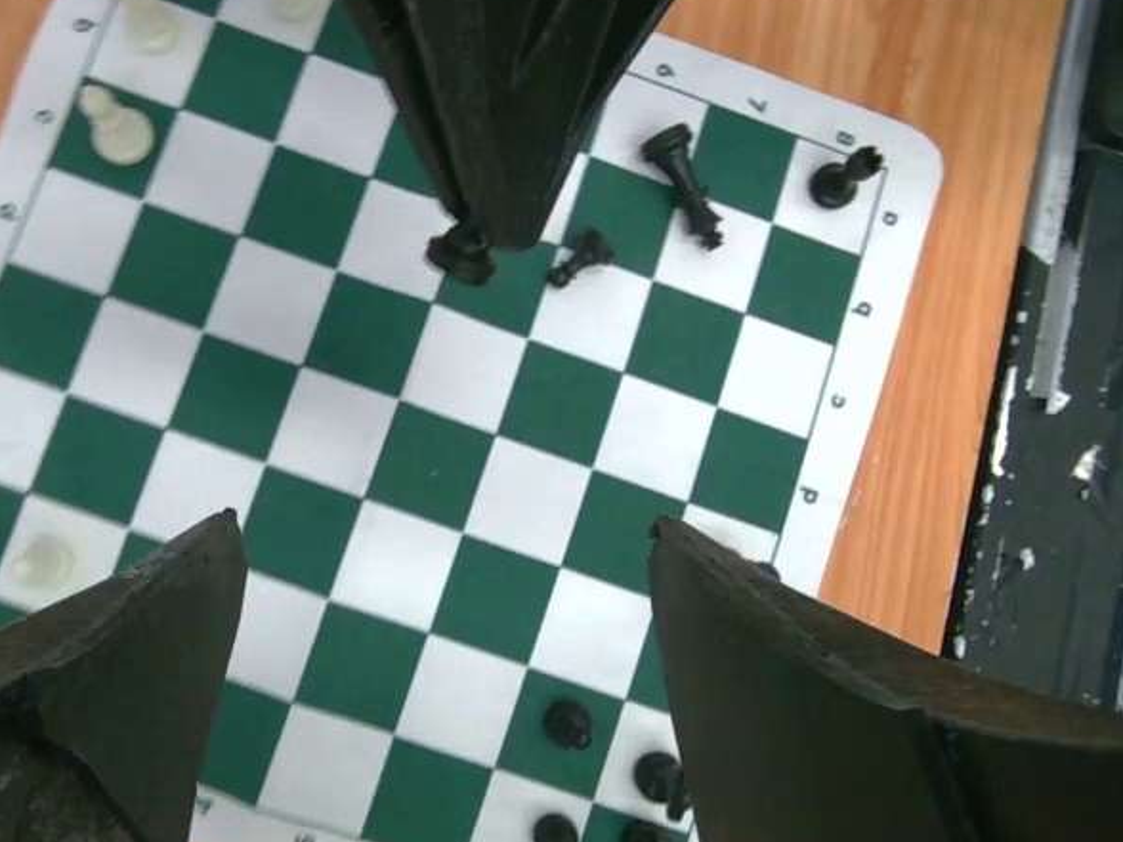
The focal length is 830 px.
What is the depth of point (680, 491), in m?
0.30
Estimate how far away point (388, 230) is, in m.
0.30
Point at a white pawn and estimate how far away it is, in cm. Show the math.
Position in the image: (121, 128)
Opposite edges: (81, 108), (147, 152)
Size in pixels = sqrt((147 - 81)**2 + (152 - 108)**2) = 79 px
Actual size ~ 2.7 cm
Depth = focal length * actual size / size in pixels = 830 * 2.7 / 79 = 28.4 cm
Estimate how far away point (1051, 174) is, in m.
0.32
